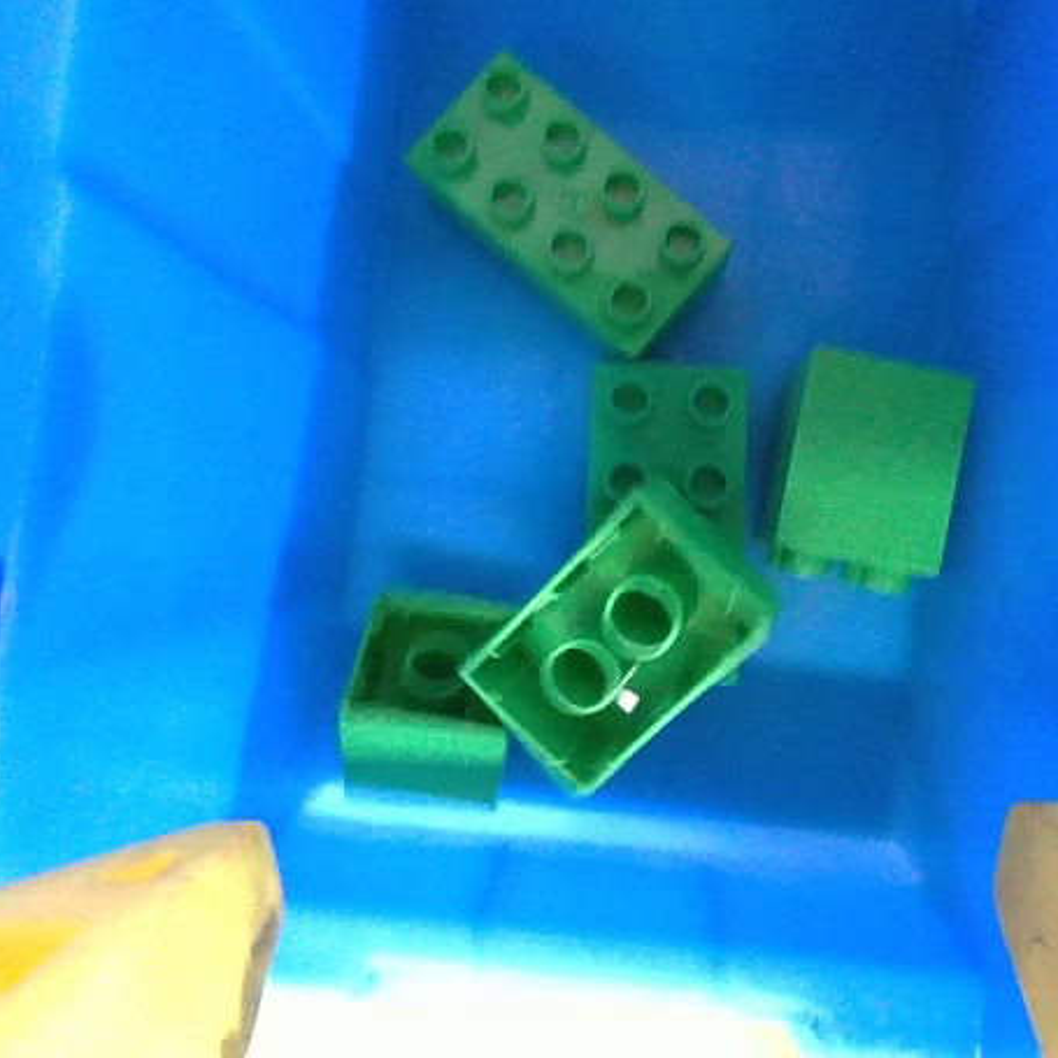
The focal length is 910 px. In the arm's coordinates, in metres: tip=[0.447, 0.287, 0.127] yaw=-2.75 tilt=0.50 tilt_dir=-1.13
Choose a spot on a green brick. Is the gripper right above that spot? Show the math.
Green brick: pixel (652, 615)
Going straight down, the gripper lands at: (646, 737)
Gap right in the picture: about 0.002 m
Gap up in the picture: about 0.022 m
Picture right, in the arm's axes = (cos(yaw), sin(yaw)) = (cos(-2.75), sin(-2.75)) = (-0.924, -0.382)
Picture up, in the arm's axes = (-sin(yaw), cos(yaw)) = (0.382, -0.924)
Move = gap right * picture right + gap up * picture up = 0.002 * (-0.924, -0.382) + 0.022 * (0.382, -0.924) = (0.007, -0.021) m
New position = tip + move = (0.447, 0.287) + (0.007, -0.021) = (0.454, 0.266) m
Distance to move = sqrt(0.007^2 + (-0.021)^2) = 0.022 m
Lined up (within 0.02 m)? 0.022 >= 0.02, so no
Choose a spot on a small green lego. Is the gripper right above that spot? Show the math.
Small green lego: pixel (668, 419)
Going straight down, the gripper lands at: (646, 737)
Gap right in the picture: about 0.006 m
Gap up in the picture: about 0.059 m
Picture right, in the arm's axes = (cos(yaw), sin(yaw)) = (cos(-2.75), sin(-2.75)) = (-0.924, -0.382)
Picture up, in the arm's axes = (-sin(yaw), cos(yaw)) = (0.382, -0.924)
Move = gap right * picture right + gap up * picture up = 0.006 * (-0.924, -0.382) + 0.059 * (0.382, -0.924) = (0.017, -0.057) m
New position = tip + move = (0.447, 0.287) + (0.017, -0.057) = (0.464, 0.230) m
Distance to move = sqrt(0.017^2 + (-0.057)^2) = 0.059 m
Lined up (within 0.02 m)? 0.059 >= 0.02, so no
